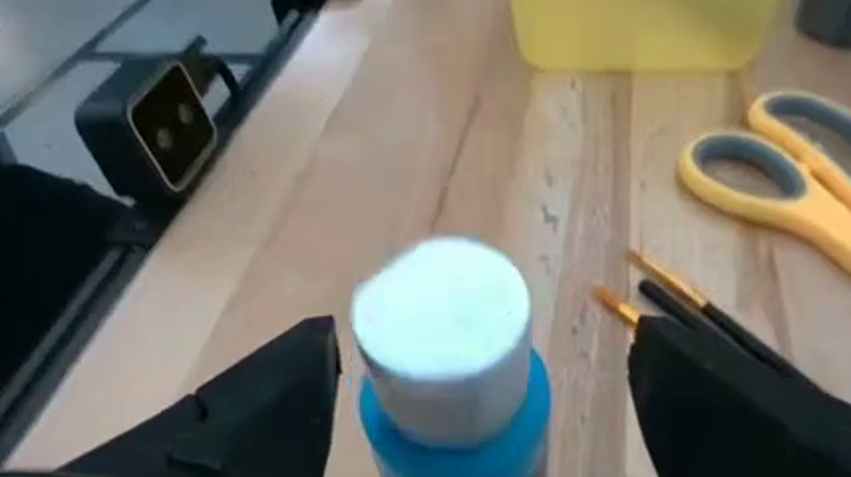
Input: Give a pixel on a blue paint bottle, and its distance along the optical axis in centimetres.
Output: (442, 406), 9.2 cm
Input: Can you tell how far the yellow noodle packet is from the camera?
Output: The camera can't see the yellow noodle packet from here.
